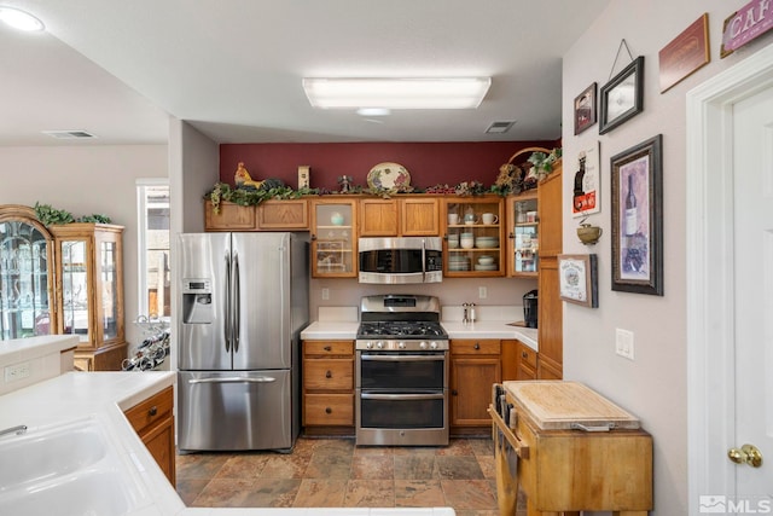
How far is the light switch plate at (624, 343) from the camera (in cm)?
165.8
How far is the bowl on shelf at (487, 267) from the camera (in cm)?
369.9
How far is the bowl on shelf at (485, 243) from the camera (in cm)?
370.7
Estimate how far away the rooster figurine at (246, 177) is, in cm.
373.4
